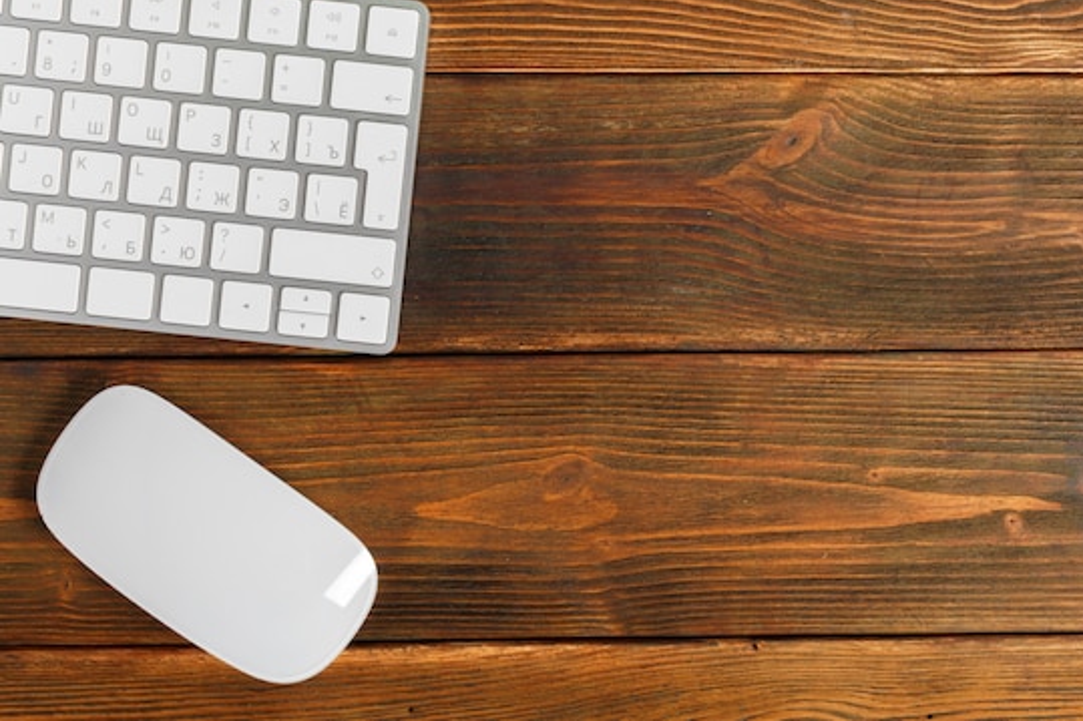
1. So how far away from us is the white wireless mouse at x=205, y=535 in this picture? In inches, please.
~23.5 in
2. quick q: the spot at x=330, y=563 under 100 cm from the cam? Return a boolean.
true
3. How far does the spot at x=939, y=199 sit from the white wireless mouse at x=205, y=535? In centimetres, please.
~26.5 cm
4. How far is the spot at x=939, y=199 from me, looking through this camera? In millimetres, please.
~628 mm
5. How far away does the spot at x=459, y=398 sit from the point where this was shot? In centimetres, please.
~62.6 cm
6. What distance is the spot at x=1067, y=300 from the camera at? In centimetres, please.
~63.1 cm
